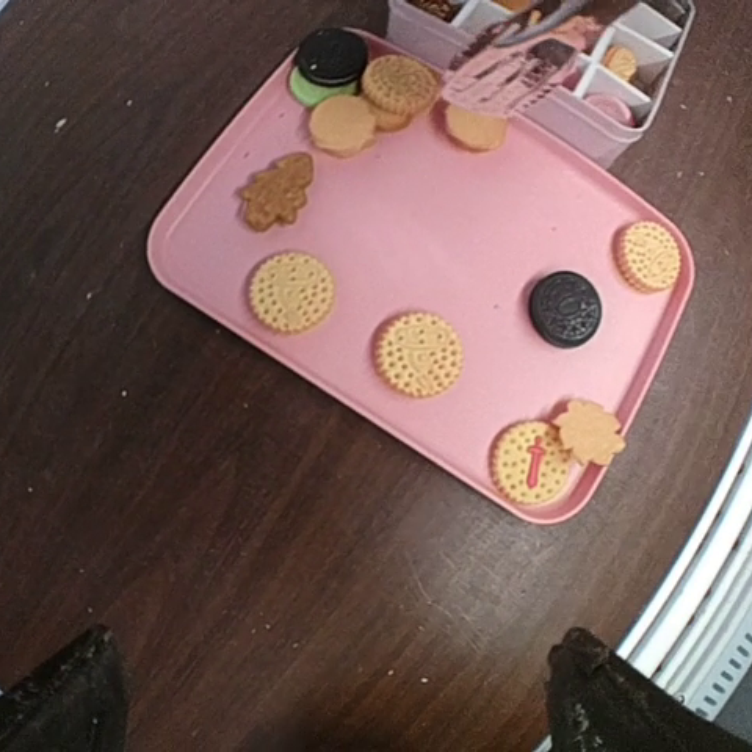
right or left: where does the pink tray at (423, 223) have to go to get to the round golden cookie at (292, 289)? -> Left
If the gripper wants to steer clear of the white divided plastic box at (657, 38), which way should it move laterally? -> Left
So if the arm pushes the gripper 15 centimetres forward, do the fingertips end up past the round golden cookie or not? (Y/N) -> N
Image-space vertical direction needed to move the white divided plastic box at (657, 38) onto the round golden cookie: up or down? -> Down
in the photo, does the white divided plastic box at (657, 38) have to go down or up to get to the pink tray at (423, 223)? -> Down
